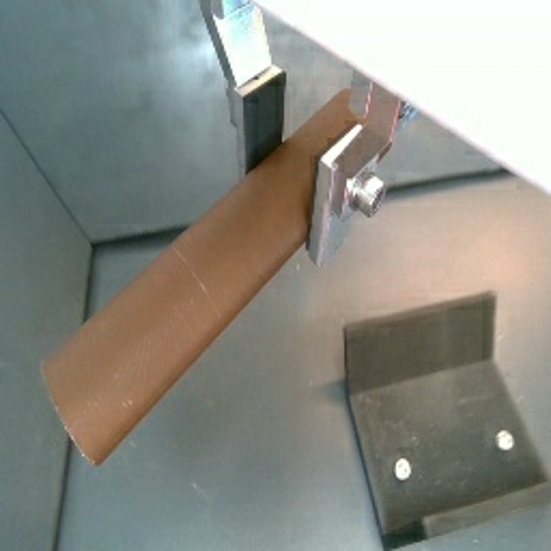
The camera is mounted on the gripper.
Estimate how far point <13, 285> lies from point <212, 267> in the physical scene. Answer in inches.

8.1 inches.

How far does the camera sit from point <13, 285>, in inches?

9.8 inches.

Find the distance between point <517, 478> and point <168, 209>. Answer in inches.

12.5 inches.

